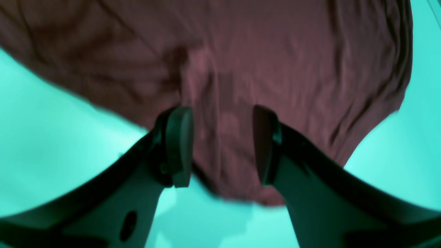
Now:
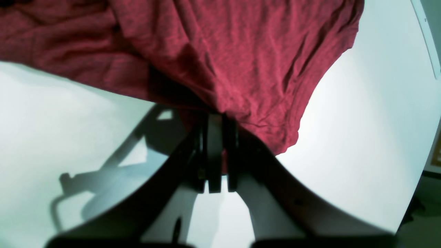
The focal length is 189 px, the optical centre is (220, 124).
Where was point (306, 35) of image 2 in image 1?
[355, 103]
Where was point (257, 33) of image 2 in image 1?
[313, 101]
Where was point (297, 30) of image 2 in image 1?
[347, 99]
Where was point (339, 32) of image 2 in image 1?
[387, 100]
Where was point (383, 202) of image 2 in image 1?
out of view
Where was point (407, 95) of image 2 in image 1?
out of view
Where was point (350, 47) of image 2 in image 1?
[398, 112]
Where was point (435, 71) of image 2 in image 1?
out of view
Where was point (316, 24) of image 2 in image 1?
[365, 94]
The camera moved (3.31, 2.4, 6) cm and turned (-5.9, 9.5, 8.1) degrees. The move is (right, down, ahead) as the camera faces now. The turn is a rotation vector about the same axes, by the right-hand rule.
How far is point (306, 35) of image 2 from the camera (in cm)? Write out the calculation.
Same point in image 1: (355, 103)
Lens distortion: small
With the camera's turn undone = (355, 103) rotated by (5.9, -9.5, -8.1) degrees = (309, 71)
Shift in y = 71 - 35 = 36 px
Pixels from centre = 71 - 124 = -53 px
Depth = (focal length * move down - pixels from centre * move ahead) / shift = (189 * 2.4 - (-53) * 6) / 36 = (453.6 - (-318)) / 36 = 771.6 / 36 = 21.4 cm
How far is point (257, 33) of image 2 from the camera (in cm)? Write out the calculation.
Same point in image 1: (313, 101)
Lens distortion: small
With the camera's turn undone = (313, 101) rotated by (5.9, -9.5, -8.1) degrees = (273, 73)
Shift in y = 73 - 33 = 40 px
Pixels from centre = 73 - 124 = -51 px
Depth = (focal length * move down - pixels from centre * move ahead) / shift = (189 * 2.4 - (-51) * 6) / 40 = (453.6 - (-306)) / 40 = 759.6 / 40 = 19.0 cm
